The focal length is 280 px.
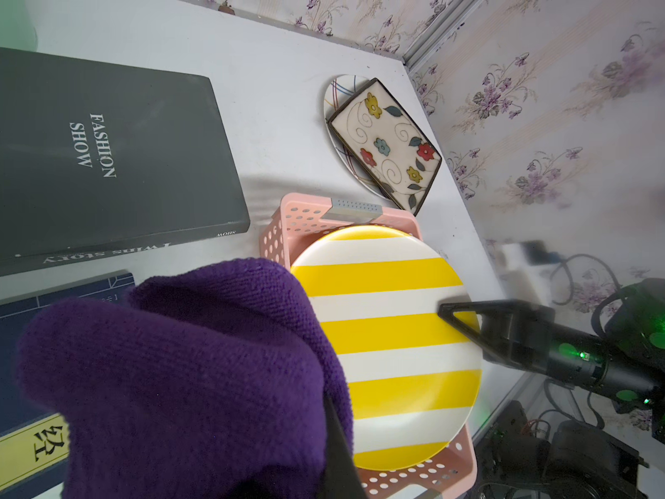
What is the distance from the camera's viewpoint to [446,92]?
75.5 centimetres

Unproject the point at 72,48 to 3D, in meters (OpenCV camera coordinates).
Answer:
(-0.287, -0.207, 0.276)

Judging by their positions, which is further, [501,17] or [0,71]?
[501,17]

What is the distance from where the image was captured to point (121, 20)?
320 mm

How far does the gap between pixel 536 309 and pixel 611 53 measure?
52.2cm

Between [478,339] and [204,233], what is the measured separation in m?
0.326

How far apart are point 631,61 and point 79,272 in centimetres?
86.4

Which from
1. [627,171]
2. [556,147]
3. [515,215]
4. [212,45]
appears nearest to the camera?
[212,45]

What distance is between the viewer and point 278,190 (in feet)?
1.247

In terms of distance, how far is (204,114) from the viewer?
0.300 m

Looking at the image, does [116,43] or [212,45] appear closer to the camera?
[116,43]

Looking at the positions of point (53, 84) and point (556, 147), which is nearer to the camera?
point (53, 84)

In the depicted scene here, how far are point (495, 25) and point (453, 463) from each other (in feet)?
2.605

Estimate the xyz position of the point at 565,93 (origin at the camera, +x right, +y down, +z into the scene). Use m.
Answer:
(0.457, -0.291, 0.601)

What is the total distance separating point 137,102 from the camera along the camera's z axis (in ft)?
0.853

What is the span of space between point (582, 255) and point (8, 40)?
92.8 centimetres

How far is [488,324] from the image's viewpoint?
35.9cm

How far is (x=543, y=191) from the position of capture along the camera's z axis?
65.8 cm

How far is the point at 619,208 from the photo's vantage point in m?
0.582

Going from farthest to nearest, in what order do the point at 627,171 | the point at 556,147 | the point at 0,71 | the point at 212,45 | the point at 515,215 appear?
1. the point at 515,215
2. the point at 556,147
3. the point at 627,171
4. the point at 212,45
5. the point at 0,71

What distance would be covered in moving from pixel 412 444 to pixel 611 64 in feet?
2.284

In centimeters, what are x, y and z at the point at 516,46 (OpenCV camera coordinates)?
(38.9, -40.7, 63.7)

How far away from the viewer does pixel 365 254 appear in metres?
0.349
